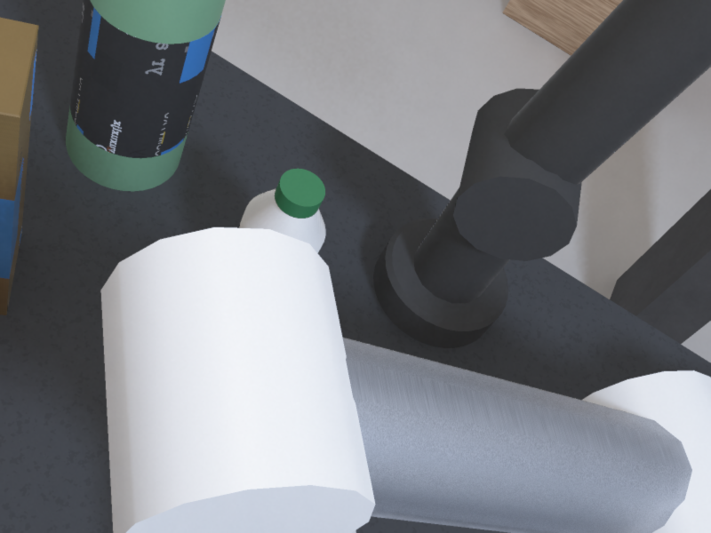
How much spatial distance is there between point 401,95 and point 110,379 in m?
1.92

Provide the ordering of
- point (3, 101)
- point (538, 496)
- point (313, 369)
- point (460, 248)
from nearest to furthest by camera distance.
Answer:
point (313, 369) < point (538, 496) < point (3, 101) < point (460, 248)

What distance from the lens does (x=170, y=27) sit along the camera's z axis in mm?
578

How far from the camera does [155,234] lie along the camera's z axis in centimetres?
69.6

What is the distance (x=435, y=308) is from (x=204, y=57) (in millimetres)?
247

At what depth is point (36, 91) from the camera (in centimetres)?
73.2

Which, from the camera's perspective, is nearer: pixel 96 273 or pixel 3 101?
pixel 3 101

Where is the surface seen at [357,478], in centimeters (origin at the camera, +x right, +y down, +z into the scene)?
(0.1, 7.2, 32.0)

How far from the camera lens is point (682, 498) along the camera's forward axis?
481mm

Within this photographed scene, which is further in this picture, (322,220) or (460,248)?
(460,248)

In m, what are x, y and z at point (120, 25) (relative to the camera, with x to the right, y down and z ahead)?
(-0.146, -0.150, 0.580)

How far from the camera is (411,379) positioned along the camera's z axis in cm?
37.7

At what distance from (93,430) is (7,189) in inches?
6.78

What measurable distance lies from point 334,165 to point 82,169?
0.21 m

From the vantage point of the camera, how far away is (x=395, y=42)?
2.30 meters

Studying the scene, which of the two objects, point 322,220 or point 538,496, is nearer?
point 538,496

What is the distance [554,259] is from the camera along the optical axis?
6.800ft

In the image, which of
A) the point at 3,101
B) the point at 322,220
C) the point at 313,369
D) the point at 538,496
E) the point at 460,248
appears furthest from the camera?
the point at 460,248

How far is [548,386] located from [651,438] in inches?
10.27

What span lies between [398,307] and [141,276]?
1.254 ft

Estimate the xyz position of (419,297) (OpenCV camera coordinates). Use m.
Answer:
(0.048, 0.023, 0.701)

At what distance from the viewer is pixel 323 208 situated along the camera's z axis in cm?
76.4

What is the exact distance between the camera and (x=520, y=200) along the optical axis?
0.59m
